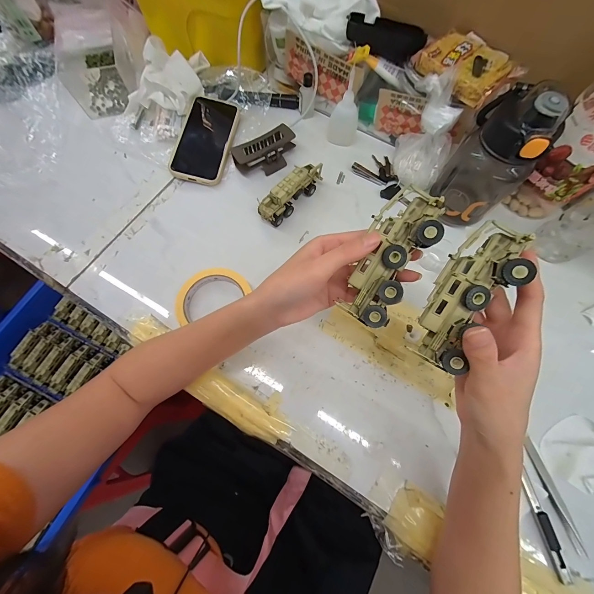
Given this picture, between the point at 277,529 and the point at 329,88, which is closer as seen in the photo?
the point at 277,529

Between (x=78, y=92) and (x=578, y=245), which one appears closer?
(x=578, y=245)

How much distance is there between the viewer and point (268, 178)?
0.44 metres

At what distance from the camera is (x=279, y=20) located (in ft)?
1.34

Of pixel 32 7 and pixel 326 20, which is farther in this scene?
pixel 32 7

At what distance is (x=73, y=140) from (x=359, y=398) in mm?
613

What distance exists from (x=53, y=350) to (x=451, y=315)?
2.438 feet

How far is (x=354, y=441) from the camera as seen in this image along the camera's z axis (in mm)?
317

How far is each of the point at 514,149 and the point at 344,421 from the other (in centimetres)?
35.3

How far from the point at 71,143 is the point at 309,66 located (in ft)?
1.35

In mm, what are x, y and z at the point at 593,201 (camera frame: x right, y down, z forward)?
(358, -116, 325)

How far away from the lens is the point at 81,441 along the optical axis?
9.24 inches

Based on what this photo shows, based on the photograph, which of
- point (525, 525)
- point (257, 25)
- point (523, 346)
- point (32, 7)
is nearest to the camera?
point (523, 346)

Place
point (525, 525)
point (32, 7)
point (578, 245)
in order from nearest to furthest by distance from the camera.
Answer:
point (525, 525)
point (578, 245)
point (32, 7)

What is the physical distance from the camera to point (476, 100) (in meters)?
0.33

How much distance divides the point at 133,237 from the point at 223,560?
0.42 meters

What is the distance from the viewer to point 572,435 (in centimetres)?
31.6

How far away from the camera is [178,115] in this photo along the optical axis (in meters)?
0.45

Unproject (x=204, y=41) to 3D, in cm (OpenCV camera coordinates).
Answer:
(-16.2, -44.6, 47.1)

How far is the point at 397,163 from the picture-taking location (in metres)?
0.42

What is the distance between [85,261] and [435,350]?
1.478ft

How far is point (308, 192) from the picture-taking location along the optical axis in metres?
0.41

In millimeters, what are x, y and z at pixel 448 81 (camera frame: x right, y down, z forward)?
(187, -266, 333)
